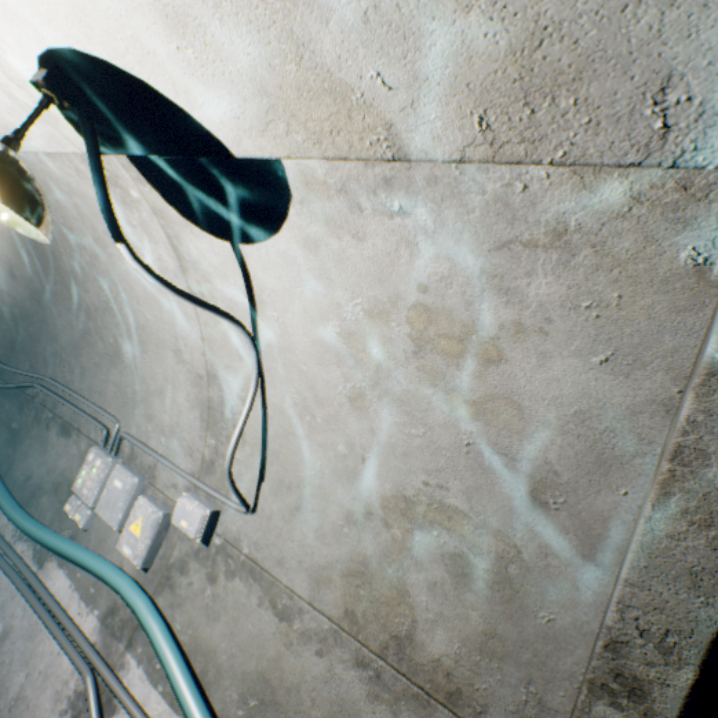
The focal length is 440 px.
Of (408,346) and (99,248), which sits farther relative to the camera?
(99,248)

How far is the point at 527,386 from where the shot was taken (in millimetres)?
1569

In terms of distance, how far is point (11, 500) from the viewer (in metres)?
3.98

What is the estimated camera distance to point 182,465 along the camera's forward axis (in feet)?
10.7

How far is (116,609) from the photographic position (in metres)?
3.20

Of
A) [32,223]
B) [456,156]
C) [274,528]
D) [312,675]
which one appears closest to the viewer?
[456,156]

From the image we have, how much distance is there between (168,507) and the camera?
3.28 metres

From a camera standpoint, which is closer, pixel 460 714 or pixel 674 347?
pixel 674 347

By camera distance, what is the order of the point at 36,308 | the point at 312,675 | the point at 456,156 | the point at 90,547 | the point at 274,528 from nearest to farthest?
1. the point at 456,156
2. the point at 312,675
3. the point at 274,528
4. the point at 90,547
5. the point at 36,308

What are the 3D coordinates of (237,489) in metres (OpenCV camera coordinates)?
(-0.73, 0.78, 2.67)

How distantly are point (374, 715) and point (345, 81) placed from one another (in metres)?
2.68

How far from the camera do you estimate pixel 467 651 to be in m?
2.03

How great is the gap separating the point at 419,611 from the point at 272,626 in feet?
3.20

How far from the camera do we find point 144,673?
2.90 m

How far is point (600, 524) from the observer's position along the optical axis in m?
1.62

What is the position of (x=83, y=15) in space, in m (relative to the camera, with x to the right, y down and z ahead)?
(-0.73, -0.91, 1.18)

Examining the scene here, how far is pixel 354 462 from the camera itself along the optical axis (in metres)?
2.33

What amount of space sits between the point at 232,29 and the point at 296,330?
139 cm

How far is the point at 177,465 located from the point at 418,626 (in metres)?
2.06

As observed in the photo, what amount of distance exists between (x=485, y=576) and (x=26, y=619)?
12.2ft

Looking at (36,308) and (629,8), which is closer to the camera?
(629,8)

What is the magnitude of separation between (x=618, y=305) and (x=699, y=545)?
706mm

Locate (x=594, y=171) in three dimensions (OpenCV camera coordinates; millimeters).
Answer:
(538, -428, 991)
